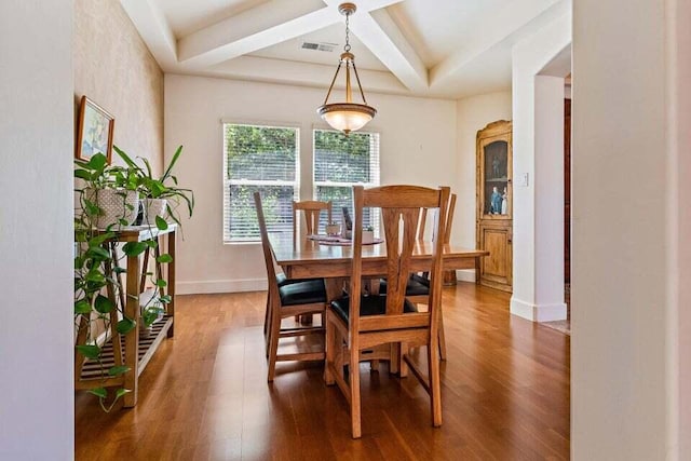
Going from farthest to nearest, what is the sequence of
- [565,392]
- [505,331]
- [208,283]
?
[208,283], [505,331], [565,392]

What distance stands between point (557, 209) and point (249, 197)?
3.36 metres

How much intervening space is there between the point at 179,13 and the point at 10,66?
3371 mm

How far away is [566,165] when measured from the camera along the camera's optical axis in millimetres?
4449

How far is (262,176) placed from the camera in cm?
463

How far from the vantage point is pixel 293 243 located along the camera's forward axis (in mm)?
2785

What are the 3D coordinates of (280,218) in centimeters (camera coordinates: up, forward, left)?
(15, 466, 82)

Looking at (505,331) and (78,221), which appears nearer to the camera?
(78,221)

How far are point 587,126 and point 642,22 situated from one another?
0.18 meters

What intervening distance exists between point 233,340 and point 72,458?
177cm

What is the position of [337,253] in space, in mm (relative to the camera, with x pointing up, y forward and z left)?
(-123, 2016, 44)

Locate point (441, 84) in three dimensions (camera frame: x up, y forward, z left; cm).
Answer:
(184, 470, -120)

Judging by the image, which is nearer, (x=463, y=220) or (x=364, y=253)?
(x=364, y=253)

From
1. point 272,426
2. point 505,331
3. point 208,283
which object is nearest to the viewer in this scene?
point 272,426

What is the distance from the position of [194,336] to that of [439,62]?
4.04 metres

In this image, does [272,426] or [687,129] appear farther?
[272,426]

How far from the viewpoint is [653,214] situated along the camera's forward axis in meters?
0.61

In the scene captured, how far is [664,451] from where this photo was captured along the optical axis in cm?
60

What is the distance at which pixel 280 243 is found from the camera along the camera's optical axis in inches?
114

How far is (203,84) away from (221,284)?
7.87 ft

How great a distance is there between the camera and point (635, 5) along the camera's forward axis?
2.05 ft

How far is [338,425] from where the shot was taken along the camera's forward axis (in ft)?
5.41

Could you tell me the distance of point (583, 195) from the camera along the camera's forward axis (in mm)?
739
